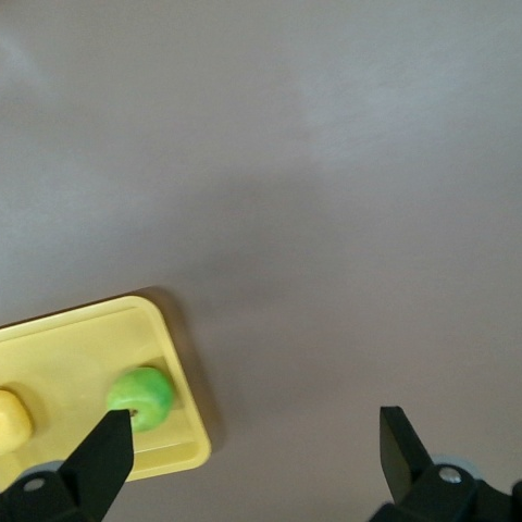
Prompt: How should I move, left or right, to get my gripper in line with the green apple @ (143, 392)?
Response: left

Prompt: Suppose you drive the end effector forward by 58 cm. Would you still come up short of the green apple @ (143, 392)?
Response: no

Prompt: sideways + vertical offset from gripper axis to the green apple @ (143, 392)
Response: left by 16.4 cm; down by 14.5 cm

